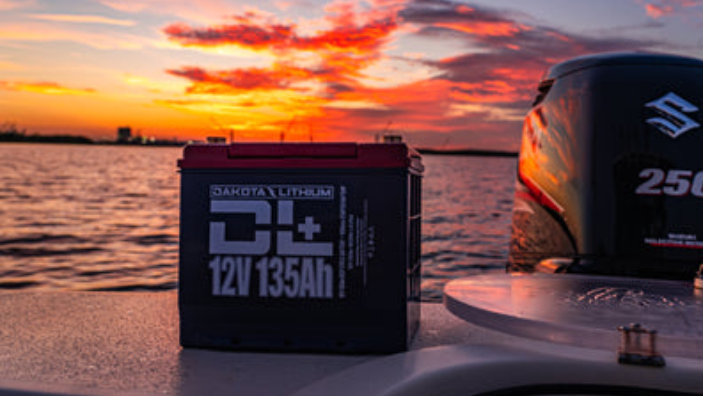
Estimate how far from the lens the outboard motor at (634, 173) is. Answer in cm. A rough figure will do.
Approx. 167 cm
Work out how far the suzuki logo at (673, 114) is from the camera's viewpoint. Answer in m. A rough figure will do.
Approx. 1.69 m
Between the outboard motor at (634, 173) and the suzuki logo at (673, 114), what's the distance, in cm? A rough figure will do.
Approx. 16 cm
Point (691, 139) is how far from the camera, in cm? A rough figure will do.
Approx. 167 cm
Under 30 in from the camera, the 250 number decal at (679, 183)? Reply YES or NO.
NO
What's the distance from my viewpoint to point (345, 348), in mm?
Approx. 1348 mm
